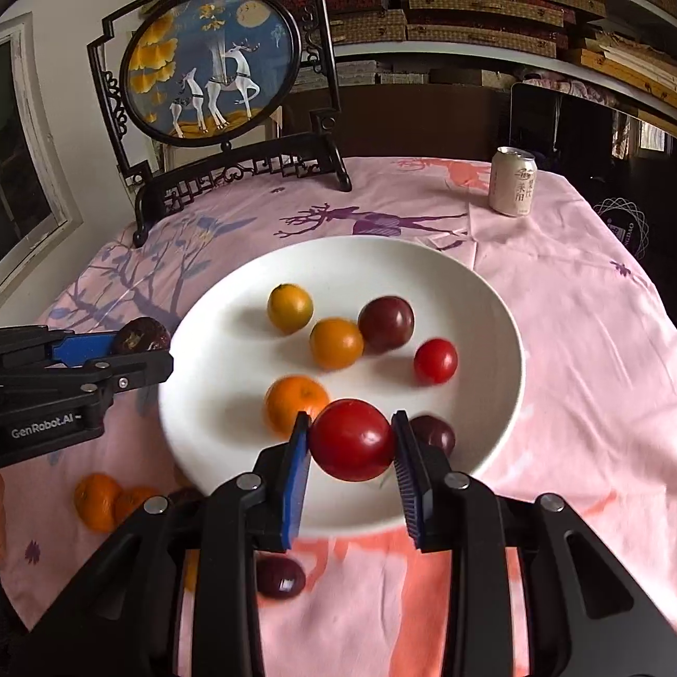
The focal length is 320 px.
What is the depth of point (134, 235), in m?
0.438
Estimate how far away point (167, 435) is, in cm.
16.5
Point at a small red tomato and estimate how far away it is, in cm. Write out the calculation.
Position in the image: (435, 361)
Endpoints: (436, 338), (436, 385)
Span in pixels = 385 - 338 = 47 px
True span ≈ 3.0 cm
Distance = focal length × true span / span in pixels = 320 × 3.0 / 47 = 20.4 cm
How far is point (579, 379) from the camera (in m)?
0.198
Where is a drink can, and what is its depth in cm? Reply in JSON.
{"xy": [513, 183], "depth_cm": 34.4}
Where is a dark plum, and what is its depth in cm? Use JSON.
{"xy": [280, 576], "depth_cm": 12.2}
